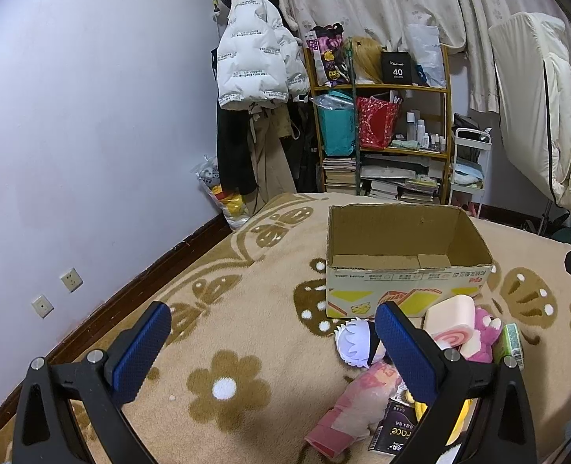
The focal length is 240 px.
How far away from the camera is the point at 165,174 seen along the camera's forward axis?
1122 millimetres

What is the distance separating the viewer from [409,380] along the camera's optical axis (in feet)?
0.22

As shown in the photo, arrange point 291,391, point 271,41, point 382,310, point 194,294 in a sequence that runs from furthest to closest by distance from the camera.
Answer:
point 271,41, point 194,294, point 291,391, point 382,310

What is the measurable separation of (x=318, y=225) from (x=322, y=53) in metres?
0.88

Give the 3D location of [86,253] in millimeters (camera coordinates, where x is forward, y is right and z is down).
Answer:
(822, -896, 95)

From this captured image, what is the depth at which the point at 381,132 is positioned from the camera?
1.04m

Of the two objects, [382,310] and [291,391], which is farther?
[291,391]

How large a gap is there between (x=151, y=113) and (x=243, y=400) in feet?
4.09

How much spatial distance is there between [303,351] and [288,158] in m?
1.15

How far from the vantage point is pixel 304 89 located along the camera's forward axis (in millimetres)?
1003

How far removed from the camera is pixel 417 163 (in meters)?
1.09

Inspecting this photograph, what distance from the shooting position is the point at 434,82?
0.79m

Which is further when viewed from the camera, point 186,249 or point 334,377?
point 186,249

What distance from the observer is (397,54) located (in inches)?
31.60

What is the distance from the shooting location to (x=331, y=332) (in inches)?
12.87

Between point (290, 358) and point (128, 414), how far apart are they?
25.8cm

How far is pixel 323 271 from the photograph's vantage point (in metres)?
0.43

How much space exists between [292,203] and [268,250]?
0.813 ft

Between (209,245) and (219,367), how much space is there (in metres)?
1.20

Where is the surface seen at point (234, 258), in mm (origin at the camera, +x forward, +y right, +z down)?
(517, -111, 58)

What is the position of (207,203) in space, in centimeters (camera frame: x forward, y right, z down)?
(139.0, -46.2, -16.9)

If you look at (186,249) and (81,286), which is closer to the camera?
(81,286)

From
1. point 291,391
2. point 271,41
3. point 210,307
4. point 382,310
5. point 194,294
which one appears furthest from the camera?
point 271,41
